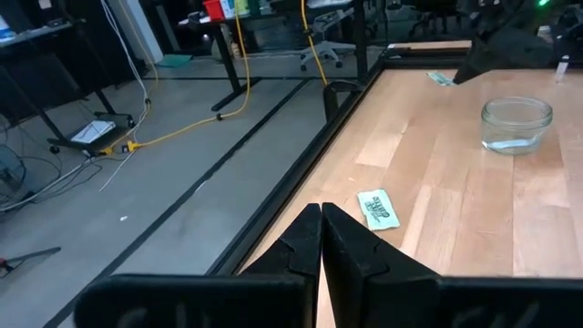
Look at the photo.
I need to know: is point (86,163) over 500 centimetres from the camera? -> nope
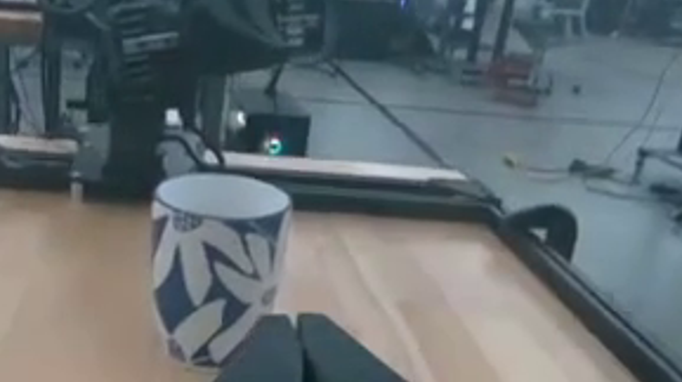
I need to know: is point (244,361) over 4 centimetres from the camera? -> yep
